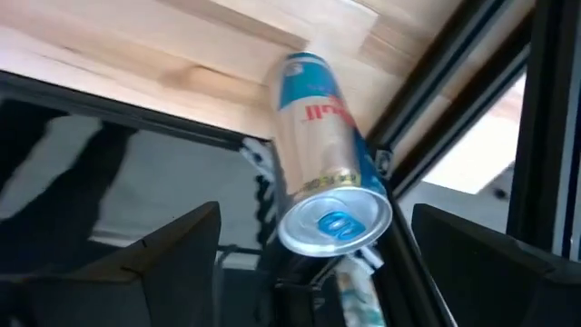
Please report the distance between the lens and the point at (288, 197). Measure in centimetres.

Approximately 13.6 centimetres

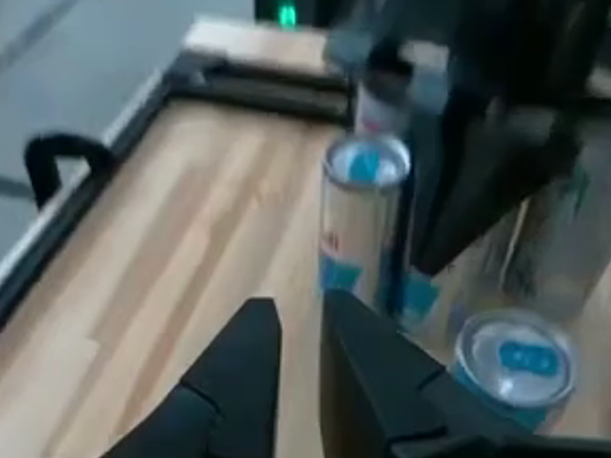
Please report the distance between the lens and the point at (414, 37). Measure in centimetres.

Approximately 27.3 centimetres

